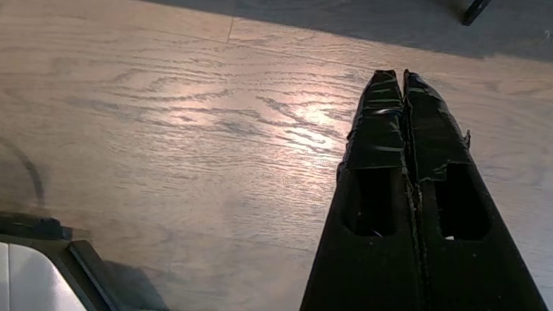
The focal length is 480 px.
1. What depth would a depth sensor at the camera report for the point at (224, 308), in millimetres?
622
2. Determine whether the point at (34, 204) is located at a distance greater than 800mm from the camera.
No
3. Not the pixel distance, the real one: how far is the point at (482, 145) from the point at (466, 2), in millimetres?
216
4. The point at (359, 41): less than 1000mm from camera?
Yes
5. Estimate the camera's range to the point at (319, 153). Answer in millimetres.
643
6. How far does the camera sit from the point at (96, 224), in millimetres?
650
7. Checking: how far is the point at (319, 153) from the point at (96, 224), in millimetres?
293
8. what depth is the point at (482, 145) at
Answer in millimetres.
630
